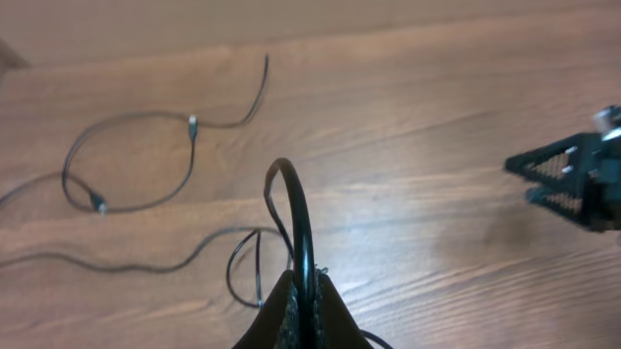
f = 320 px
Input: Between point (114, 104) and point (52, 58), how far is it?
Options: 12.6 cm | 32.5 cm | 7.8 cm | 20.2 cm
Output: 20.2 cm
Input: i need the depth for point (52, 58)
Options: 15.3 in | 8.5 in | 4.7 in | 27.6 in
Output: 27.6 in
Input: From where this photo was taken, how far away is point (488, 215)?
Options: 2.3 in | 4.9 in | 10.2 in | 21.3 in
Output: 21.3 in
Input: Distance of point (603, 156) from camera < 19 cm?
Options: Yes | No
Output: No
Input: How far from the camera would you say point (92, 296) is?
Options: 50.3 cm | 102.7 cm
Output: 50.3 cm
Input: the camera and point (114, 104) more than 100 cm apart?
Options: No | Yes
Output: No
